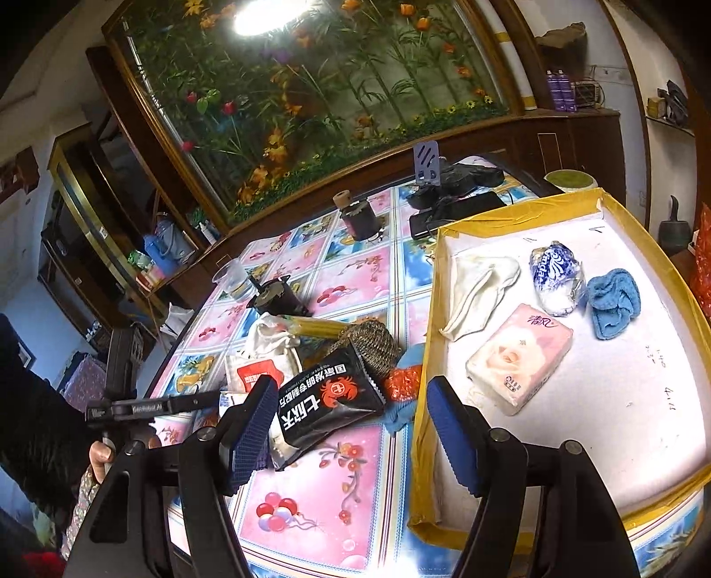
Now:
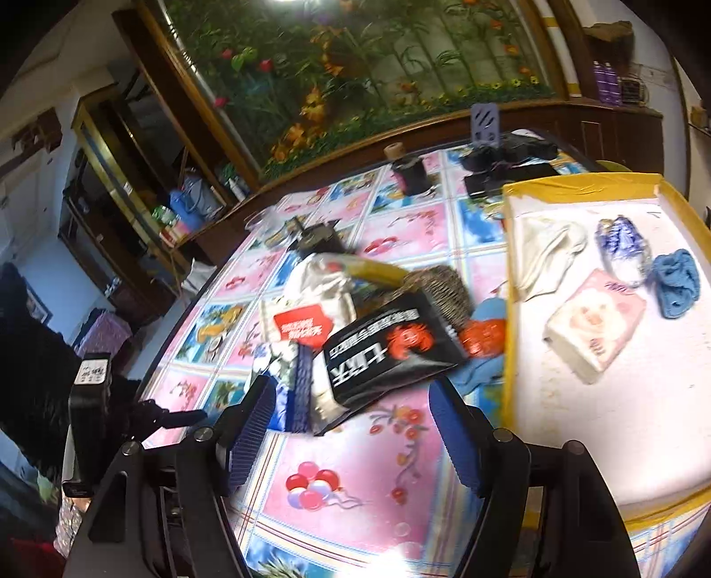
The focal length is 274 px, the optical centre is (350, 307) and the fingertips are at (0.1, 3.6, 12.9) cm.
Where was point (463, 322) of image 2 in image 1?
[389, 370]
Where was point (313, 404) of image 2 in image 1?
[271, 445]
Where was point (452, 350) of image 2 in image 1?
[373, 398]
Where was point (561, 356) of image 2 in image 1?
[483, 392]
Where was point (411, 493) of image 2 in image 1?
[354, 515]
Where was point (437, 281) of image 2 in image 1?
[363, 336]
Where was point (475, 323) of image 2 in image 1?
[397, 370]
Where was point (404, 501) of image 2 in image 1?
[349, 522]
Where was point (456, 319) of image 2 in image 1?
[381, 368]
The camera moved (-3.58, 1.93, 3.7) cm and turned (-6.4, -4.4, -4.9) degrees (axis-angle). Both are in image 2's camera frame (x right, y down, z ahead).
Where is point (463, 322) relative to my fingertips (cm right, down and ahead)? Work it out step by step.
In image 1: (389, 370)
Lens distortion: too large to triangulate
Depth by eye ≈ 18.4 cm
Right of the camera ≈ 8.1 cm
Down from the camera ≈ 1.1 cm
From the fingertips = (right, down, depth) - fingertips = (8.1, 1.1, 18.4) - (0.1, 3.6, 12.9) = (8.0, -2.5, 5.5) cm
Between the fingers? no
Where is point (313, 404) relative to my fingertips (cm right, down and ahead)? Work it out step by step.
In image 1: (271, 445)
Lens distortion: too large to triangulate
Depth by eye ≈ 20.4 cm
Right of the camera ≈ -3.0 cm
Down from the camera ≈ 7.6 cm
From the fingertips = (right, down, depth) - fingertips = (-3.0, 7.6, 20.4) - (0.1, 3.6, 12.9) = (-3.1, 4.0, 7.5) cm
Between the fingers? no
